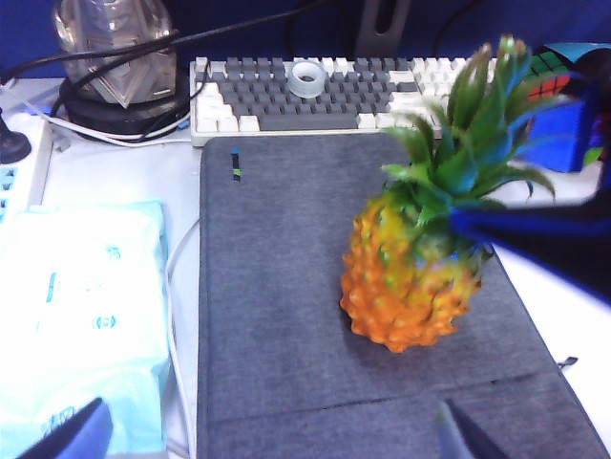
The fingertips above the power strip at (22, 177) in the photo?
no
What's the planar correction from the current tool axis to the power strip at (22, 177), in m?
0.266 left; 0.074 down
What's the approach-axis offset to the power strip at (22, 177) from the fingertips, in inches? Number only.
12.3
